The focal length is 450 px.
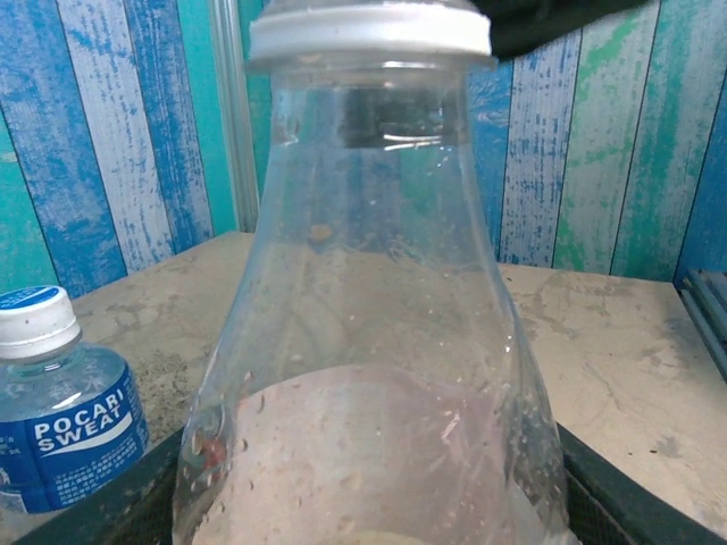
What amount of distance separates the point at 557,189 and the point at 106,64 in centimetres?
64.8

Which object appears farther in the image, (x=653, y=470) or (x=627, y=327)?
(x=627, y=327)

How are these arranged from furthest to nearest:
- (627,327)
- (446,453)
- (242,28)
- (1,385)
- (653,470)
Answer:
(242,28) > (627,327) > (653,470) > (1,385) > (446,453)

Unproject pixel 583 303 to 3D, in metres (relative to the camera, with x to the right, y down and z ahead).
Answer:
(0.257, 0.036, 0.521)

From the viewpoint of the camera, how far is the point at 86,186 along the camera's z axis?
58.2 centimetres

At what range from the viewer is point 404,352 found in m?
0.07

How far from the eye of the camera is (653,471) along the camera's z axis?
290 mm

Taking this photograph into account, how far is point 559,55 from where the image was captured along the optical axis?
1.894ft

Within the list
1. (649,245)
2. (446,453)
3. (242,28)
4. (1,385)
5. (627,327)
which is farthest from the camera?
(242,28)

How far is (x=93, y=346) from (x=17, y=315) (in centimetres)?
4.8

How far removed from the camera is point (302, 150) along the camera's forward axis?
0.07 meters

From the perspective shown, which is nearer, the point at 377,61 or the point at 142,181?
the point at 377,61

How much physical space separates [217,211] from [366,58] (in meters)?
0.80

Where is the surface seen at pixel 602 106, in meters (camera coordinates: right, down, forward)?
(0.313, -0.221, 0.580)

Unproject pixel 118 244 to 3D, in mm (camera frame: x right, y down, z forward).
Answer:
(-355, -41, 634)

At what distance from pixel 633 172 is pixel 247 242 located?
599 millimetres

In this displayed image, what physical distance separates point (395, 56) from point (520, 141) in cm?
63.2

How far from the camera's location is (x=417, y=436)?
0.06 meters

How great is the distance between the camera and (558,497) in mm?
67

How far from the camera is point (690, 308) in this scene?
518 millimetres

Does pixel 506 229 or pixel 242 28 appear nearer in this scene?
pixel 506 229

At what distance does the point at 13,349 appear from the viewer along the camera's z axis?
176 millimetres

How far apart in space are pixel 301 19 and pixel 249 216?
828 mm
